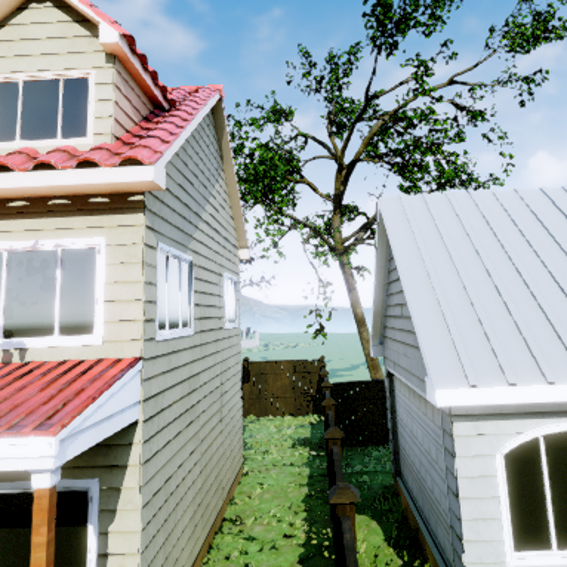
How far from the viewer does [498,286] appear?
715 cm

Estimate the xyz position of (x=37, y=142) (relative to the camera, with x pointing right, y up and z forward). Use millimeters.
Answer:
(-3404, 1980, 6546)

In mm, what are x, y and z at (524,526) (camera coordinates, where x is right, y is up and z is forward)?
(3070, -3033, 6254)

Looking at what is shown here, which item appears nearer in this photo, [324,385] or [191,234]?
[191,234]

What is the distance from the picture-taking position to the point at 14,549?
629 centimetres

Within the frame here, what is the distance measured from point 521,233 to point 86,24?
25.6ft

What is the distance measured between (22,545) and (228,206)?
8.57m

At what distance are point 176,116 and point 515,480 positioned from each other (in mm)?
7249

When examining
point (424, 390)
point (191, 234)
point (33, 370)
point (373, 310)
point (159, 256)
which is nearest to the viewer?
point (33, 370)

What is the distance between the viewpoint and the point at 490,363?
6.13m

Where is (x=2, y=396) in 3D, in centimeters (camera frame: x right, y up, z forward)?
(-291, -113, 520)

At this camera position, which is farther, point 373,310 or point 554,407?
point 373,310

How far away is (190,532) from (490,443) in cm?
508

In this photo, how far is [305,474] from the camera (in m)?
13.7

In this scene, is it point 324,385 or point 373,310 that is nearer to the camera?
point 373,310

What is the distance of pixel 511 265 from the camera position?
7.57m

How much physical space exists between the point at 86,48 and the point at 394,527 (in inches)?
401

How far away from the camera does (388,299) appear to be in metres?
11.0

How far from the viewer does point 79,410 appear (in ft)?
15.2

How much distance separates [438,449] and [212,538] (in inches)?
202

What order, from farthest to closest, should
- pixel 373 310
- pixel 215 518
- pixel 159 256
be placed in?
pixel 373 310 → pixel 215 518 → pixel 159 256

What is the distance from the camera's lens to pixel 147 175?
5891mm

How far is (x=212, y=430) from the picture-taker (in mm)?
10218
